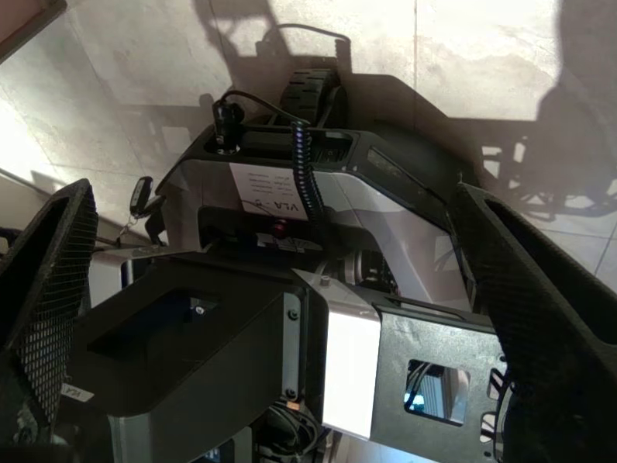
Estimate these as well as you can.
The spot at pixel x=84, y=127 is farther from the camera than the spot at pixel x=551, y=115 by 0.34 m.
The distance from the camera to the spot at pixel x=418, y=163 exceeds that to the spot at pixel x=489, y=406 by 0.23 m.
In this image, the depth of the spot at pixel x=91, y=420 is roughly 0.32 m.
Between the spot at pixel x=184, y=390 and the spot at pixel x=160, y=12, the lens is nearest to the spot at pixel x=184, y=390.
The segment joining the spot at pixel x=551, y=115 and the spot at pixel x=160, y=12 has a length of 0.61 m.
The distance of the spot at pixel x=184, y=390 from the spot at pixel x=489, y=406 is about 0.28 m.
